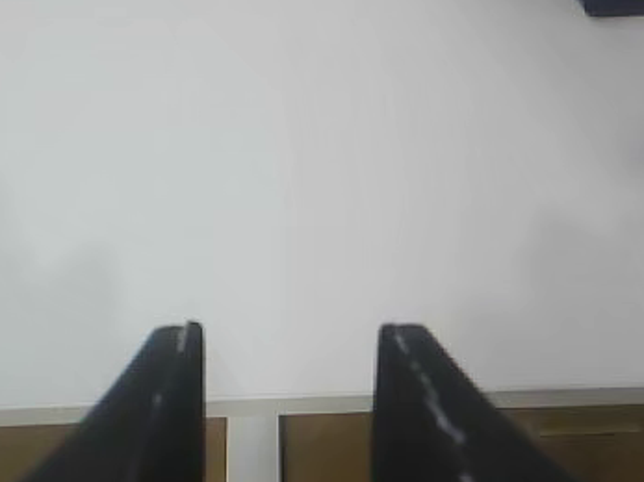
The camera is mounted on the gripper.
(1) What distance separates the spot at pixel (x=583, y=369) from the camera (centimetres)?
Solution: 33
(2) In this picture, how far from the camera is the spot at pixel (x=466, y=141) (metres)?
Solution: 0.38
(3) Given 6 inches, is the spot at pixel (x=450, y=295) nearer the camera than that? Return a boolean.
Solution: False
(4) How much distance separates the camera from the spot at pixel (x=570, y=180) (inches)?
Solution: 14
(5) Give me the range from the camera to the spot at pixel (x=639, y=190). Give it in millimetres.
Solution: 365
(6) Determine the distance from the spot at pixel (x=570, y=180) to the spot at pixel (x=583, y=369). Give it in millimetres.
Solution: 80
